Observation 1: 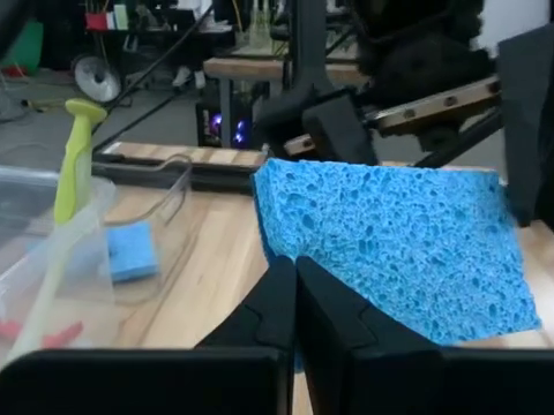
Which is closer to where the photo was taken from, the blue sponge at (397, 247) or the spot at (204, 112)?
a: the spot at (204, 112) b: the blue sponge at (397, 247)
b
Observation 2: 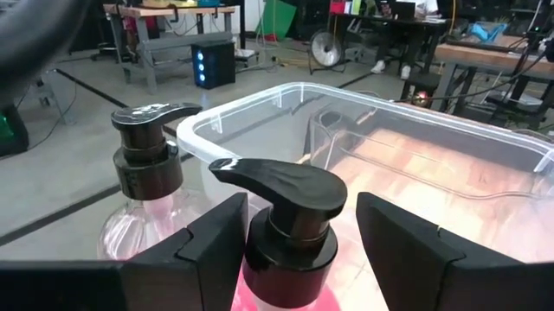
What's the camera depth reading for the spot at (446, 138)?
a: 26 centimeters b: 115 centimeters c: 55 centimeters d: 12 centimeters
a
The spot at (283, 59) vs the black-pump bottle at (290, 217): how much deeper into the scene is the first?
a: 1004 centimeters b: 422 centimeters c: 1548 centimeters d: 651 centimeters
b
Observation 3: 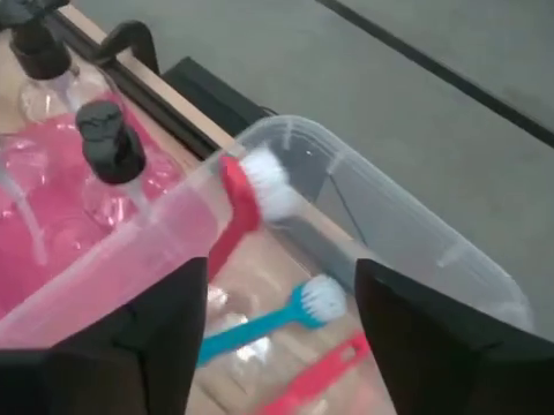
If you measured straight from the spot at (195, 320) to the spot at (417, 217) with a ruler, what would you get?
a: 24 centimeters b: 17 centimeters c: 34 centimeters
b
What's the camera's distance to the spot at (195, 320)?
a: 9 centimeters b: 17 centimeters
a
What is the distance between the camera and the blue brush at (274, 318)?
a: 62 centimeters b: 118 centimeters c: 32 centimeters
c
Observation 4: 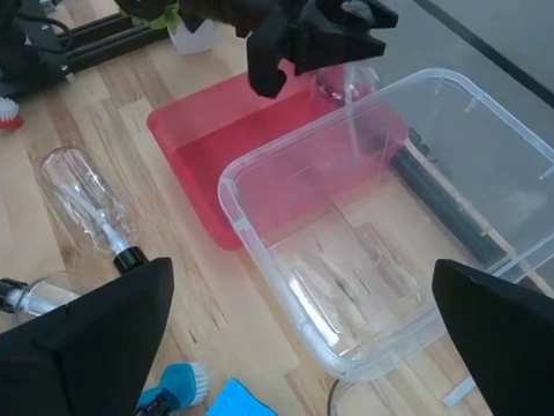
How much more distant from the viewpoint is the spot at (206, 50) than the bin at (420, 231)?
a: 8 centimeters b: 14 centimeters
b
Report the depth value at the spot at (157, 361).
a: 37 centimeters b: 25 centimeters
a
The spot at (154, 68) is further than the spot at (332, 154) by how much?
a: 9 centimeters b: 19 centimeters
b
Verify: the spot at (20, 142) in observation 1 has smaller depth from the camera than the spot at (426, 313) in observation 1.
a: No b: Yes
a
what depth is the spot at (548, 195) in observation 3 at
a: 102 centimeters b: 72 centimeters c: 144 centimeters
c
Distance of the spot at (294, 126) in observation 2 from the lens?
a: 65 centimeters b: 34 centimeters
b
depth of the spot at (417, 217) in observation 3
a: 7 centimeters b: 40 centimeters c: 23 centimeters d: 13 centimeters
c
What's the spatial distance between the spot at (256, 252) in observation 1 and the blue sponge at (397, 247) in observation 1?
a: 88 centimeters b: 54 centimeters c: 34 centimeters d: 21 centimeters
c
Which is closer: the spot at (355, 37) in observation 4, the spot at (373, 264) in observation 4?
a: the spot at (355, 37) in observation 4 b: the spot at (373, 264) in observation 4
a
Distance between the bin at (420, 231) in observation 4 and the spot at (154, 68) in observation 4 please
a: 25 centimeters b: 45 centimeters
b
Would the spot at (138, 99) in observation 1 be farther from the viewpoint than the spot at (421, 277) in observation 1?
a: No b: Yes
b
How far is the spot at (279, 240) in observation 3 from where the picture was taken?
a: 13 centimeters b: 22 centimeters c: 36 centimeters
c
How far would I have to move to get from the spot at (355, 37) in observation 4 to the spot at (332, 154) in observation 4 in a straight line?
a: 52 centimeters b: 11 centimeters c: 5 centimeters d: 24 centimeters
b
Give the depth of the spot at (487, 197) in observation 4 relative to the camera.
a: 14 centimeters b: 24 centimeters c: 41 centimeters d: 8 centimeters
c
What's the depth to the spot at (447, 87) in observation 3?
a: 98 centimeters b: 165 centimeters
b
